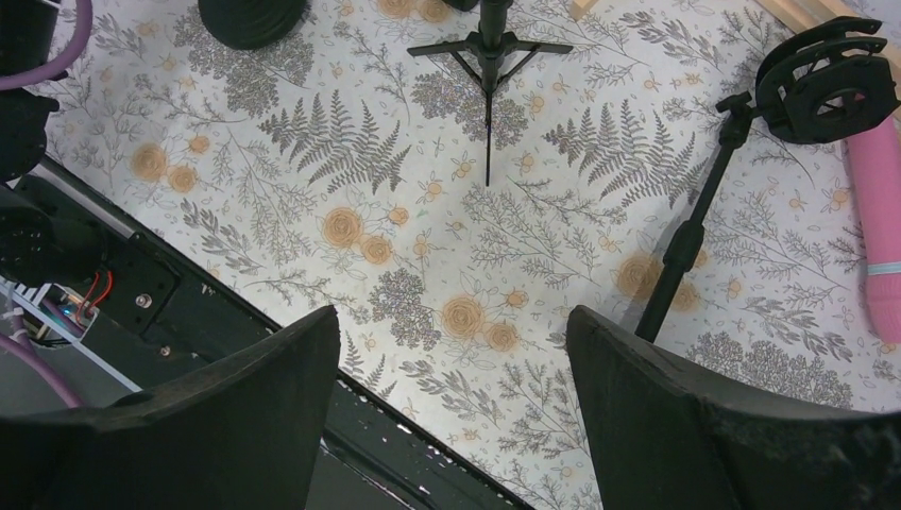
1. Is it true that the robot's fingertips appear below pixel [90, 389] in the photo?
Nope.
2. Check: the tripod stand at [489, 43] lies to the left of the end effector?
Nope.
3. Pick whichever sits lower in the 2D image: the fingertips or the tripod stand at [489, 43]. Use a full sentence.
The fingertips are lower in the 2D image.
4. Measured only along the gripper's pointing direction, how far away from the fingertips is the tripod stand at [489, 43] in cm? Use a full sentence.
The axial distance from the jaws to the tripod stand at [489, 43] is 26.5 centimetres.
